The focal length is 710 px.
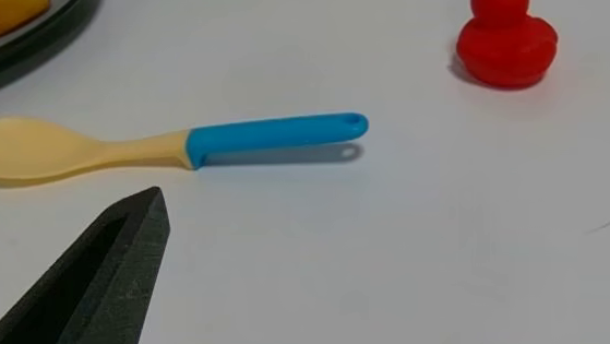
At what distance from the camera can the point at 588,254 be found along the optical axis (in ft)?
0.794

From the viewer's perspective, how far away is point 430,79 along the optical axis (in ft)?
1.141

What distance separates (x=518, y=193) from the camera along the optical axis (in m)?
0.273

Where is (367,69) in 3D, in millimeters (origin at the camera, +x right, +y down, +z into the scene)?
(32, -51, 364)

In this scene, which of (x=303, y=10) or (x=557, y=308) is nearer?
(x=557, y=308)

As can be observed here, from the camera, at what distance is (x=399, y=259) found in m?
0.255

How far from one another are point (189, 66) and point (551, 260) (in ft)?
0.739

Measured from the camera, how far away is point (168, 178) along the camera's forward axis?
31.4 cm

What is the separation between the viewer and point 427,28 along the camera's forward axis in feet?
1.276

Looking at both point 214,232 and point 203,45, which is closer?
point 214,232

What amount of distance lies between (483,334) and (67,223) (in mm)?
176

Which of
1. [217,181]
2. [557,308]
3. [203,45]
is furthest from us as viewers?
[203,45]

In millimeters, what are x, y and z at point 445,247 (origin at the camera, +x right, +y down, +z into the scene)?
(52, 28, 256)

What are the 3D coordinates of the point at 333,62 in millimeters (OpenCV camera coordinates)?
(16, -55, 375)

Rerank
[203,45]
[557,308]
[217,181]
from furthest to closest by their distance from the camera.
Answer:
[203,45]
[217,181]
[557,308]

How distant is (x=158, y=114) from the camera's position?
1.172ft

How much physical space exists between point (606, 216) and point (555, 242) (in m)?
0.025

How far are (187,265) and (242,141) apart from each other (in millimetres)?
62

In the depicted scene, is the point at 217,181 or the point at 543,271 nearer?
the point at 543,271

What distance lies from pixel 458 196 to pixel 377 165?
1.58 inches

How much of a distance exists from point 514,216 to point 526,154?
3.9 centimetres

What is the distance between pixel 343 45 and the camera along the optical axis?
386 millimetres

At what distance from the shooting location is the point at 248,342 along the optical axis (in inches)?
9.27
